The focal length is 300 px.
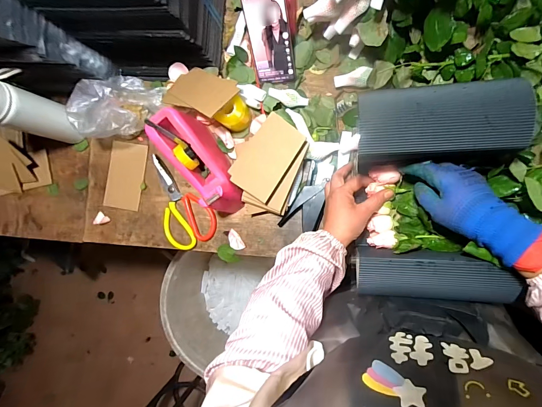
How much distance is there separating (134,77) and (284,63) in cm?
32.6

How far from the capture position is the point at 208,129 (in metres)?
0.629

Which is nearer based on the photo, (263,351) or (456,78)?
(263,351)

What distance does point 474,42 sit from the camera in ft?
1.607

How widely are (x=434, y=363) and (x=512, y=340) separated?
203 millimetres

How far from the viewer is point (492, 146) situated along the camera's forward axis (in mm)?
354

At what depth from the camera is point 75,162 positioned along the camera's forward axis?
2.326 feet

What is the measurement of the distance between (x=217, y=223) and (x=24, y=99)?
381mm

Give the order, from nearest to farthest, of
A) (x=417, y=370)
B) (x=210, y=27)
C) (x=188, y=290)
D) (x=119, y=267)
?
(x=417, y=370), (x=210, y=27), (x=188, y=290), (x=119, y=267)

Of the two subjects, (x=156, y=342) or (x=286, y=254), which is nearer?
(x=286, y=254)

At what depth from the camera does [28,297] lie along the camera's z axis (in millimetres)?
1723

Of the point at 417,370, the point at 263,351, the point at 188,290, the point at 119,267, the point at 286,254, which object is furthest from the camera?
the point at 119,267

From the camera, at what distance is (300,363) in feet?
1.180

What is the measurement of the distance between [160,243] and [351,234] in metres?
0.400

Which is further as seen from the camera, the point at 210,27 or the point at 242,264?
the point at 242,264

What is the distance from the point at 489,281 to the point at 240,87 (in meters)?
0.530

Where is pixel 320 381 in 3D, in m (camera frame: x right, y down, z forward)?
(0.045, 0.157, 0.264)

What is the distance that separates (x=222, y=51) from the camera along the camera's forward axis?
62.8 centimetres

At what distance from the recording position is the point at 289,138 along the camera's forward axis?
0.549 metres

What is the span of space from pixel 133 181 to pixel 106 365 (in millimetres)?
1430

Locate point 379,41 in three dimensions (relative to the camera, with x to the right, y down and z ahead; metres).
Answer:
(0.183, -0.271, 0.489)

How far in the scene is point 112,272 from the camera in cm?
159.0

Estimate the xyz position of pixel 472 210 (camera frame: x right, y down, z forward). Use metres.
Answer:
(0.250, 0.008, 0.348)
